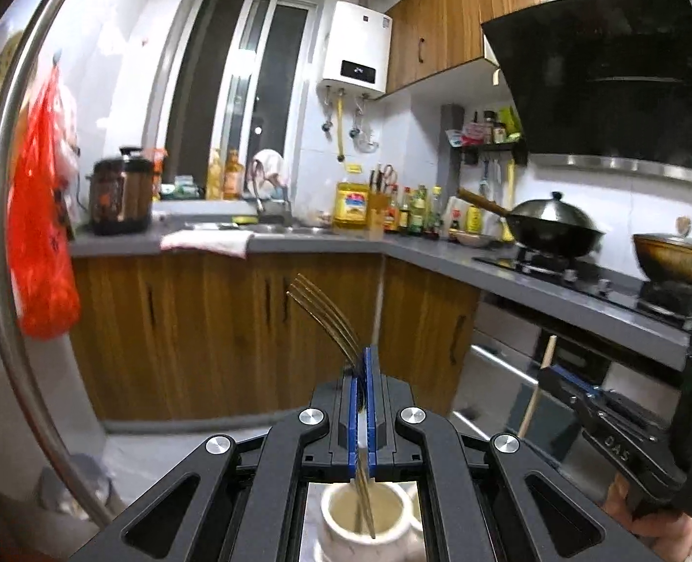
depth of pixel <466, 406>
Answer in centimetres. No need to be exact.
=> ~75 centimetres
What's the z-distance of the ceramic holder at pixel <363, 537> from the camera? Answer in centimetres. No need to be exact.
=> ~19 centimetres
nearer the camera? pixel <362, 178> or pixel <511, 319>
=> pixel <511, 319>
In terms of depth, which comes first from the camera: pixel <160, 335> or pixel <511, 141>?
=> pixel <160, 335>
